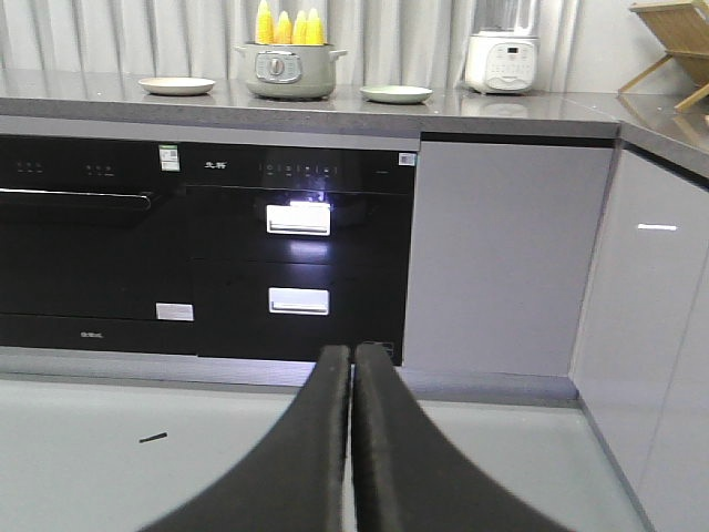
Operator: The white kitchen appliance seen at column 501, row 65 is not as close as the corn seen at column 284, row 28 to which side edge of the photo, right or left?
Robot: left
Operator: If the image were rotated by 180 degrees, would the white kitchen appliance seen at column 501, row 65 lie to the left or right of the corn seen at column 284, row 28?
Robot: left
